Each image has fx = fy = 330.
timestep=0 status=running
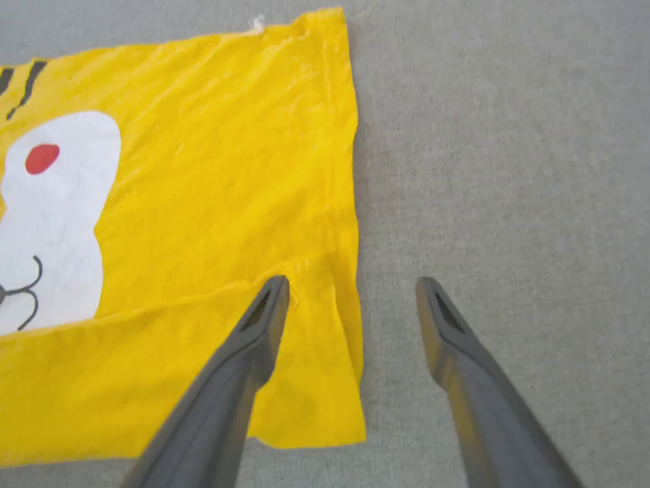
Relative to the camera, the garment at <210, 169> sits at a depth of 193 millimeters.
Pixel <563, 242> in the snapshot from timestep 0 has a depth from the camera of 162 millimeters.
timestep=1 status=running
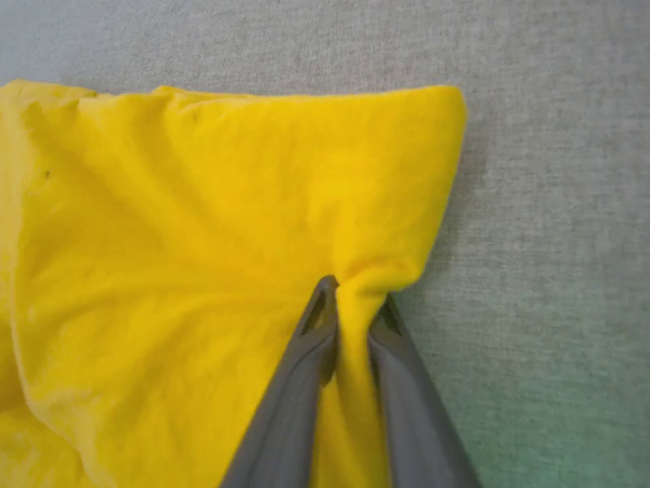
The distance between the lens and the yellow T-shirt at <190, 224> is 110 millimeters.
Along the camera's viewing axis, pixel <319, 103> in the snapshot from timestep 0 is 198 millimeters out.
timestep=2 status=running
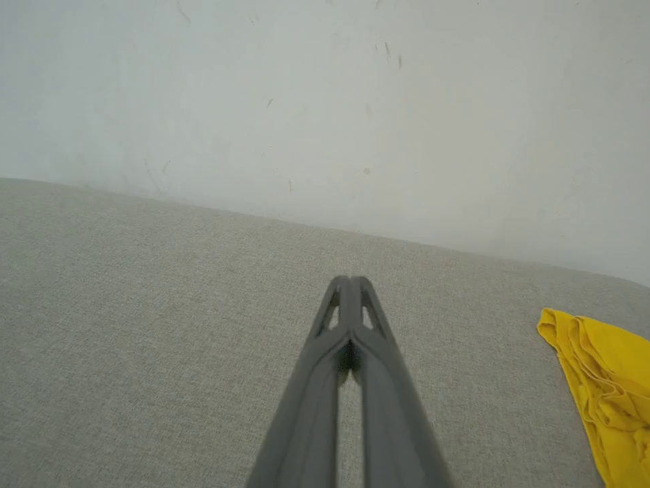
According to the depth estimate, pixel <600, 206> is 449 millimeters from the camera.
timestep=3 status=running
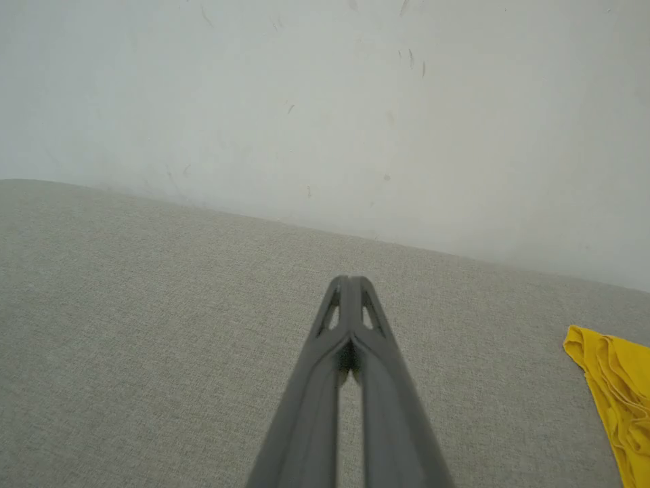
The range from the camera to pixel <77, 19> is 514 millimeters.
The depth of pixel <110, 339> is 266 millimeters.
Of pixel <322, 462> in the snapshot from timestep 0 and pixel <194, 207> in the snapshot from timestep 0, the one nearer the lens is pixel <322, 462> in the snapshot from timestep 0.
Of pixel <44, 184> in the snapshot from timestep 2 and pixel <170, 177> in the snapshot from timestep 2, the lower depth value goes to pixel <44, 184> in the snapshot from timestep 2.
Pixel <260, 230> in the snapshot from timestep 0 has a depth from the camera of 179 millimeters.
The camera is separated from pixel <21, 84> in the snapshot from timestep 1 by 160 millimeters.
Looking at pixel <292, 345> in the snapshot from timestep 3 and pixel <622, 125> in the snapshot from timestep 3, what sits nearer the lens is pixel <292, 345> in the snapshot from timestep 3.
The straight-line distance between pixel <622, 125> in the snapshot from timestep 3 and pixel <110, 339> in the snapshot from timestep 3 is 583 millimeters.
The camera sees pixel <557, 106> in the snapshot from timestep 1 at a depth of 89 millimeters.
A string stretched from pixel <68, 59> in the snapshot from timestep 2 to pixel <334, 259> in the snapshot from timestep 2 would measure 546 millimeters.
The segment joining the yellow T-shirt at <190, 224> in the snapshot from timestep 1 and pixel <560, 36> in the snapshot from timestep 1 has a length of 128 millimeters.
